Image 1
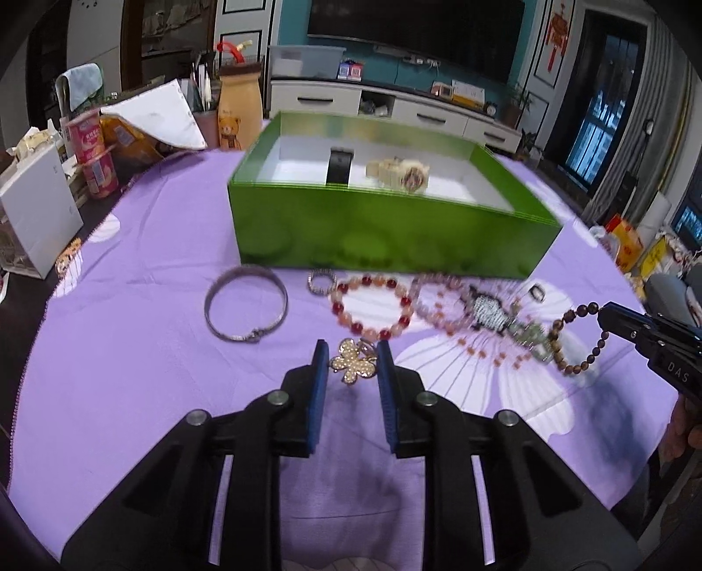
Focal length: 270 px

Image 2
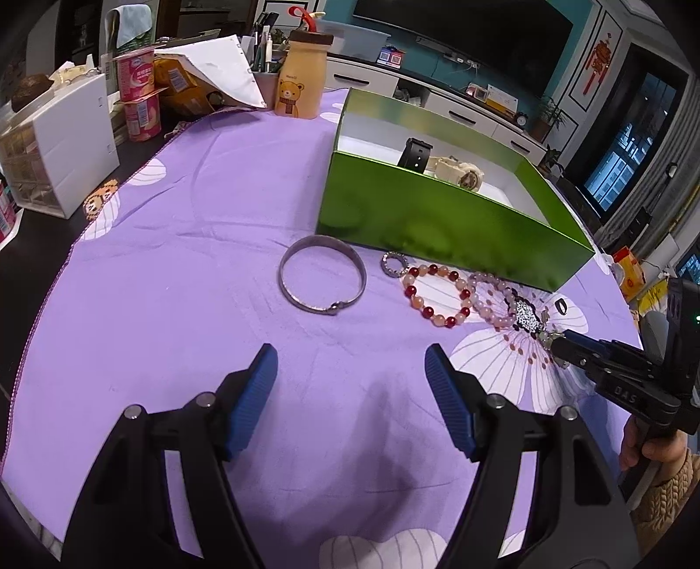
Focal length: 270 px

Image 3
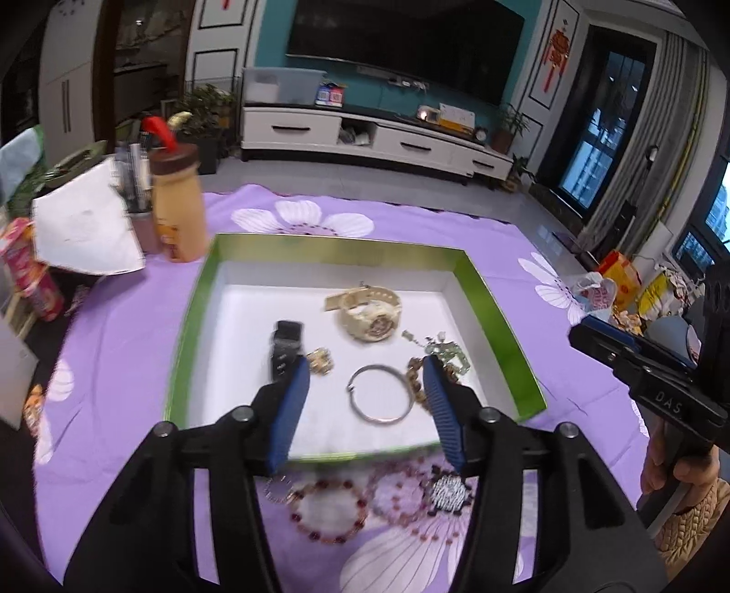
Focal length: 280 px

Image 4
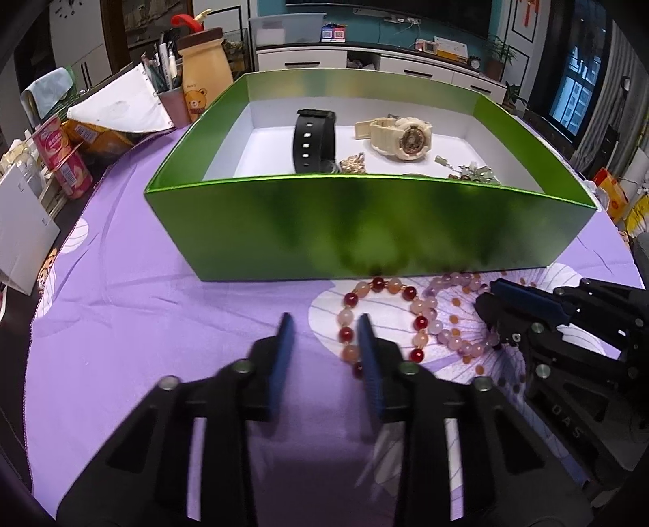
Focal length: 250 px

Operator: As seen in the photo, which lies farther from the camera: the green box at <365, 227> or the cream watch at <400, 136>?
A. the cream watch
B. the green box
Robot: A
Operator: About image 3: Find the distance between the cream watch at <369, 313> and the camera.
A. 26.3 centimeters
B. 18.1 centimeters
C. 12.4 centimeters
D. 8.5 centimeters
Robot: A
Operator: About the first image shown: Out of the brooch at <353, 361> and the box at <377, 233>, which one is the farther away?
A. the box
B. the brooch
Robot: A
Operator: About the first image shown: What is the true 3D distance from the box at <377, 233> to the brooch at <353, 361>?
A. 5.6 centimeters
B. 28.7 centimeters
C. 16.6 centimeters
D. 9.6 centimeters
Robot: D
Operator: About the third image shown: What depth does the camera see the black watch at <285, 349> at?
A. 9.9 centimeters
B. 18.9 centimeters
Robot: B
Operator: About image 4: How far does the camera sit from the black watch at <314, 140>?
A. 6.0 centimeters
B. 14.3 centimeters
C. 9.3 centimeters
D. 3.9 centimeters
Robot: B
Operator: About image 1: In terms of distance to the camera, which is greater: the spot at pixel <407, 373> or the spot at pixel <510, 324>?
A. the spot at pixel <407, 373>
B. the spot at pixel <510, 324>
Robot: B
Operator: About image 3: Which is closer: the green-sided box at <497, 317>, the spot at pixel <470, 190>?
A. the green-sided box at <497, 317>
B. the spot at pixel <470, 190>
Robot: A
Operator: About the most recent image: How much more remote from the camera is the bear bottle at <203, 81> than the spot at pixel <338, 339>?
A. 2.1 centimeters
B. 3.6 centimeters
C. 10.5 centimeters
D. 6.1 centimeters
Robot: C
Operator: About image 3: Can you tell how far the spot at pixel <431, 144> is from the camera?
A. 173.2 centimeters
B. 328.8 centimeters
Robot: A
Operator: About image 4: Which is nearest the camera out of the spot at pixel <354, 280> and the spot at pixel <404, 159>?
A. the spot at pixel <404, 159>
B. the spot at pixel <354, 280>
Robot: B
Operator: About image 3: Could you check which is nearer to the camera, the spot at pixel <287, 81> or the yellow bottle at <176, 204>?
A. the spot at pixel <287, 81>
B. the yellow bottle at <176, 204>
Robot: B
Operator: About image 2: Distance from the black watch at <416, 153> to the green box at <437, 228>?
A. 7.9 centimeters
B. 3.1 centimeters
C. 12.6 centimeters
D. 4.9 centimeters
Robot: A
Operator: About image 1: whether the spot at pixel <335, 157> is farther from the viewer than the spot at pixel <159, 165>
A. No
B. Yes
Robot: A
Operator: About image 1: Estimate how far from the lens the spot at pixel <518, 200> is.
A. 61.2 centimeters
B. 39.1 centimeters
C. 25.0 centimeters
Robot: C
